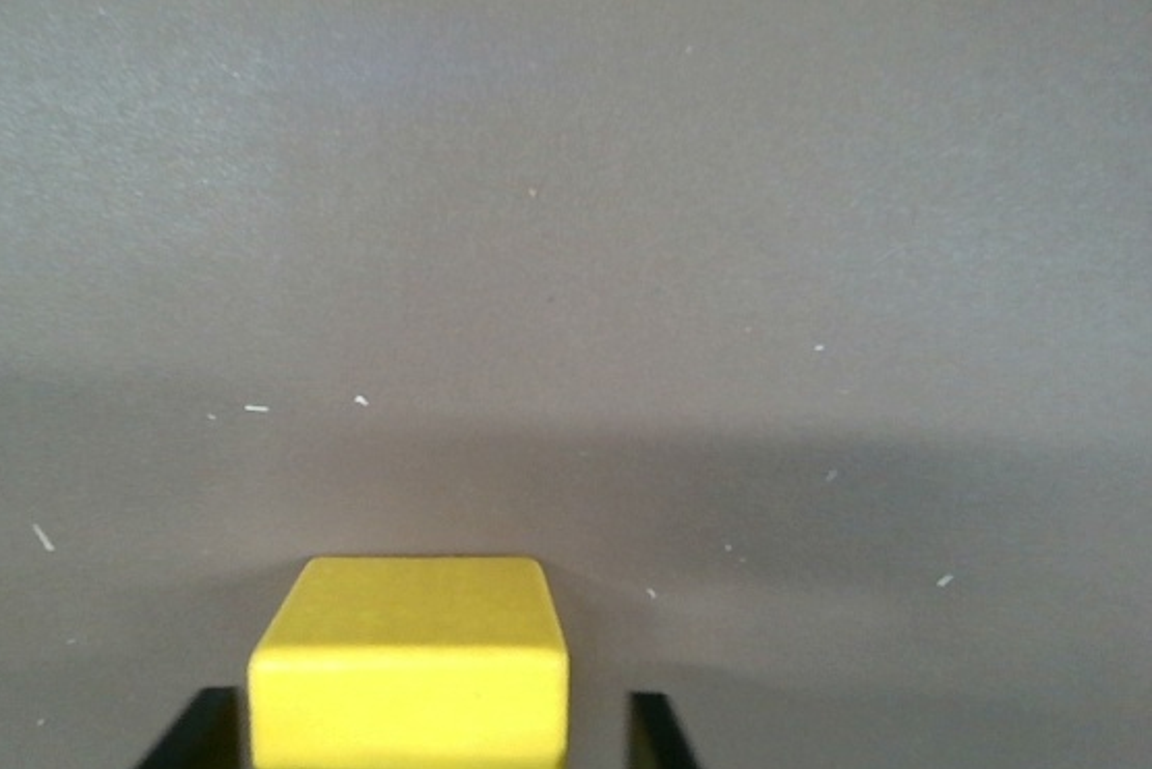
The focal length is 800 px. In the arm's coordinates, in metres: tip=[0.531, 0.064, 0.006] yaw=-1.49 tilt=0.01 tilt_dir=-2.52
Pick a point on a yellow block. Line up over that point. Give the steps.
Yellow block: at (409, 676)
Spot straight below the gripper: (441, 724)
Gap right in the picture ≈ -0.002 m
Gap up in the picture ≈ 0.027 m
Picture right, in the arm's axes = (cos(yaw), sin(yaw)) = (cos(-1.49), sin(-1.49)) = (0.081, -0.997)
Picture up, in the arm's axes = (-sin(yaw), cos(yaw)) = (0.997, 0.081)
Move = gap right × picture right + gap up × picture up = -0.002 × (0.081, -0.997) + 0.027 × (0.997, 0.081) = (0.027, 0.004) m
Target = tip + move = (0.531, 0.064) + (0.027, 0.004) = (0.558, 0.068) m
Distance to move = √(0.027² + 0.004²) = 0.027 m
Already lined up (within 0.02 m)? 0.027 ≥ 0.02, so no
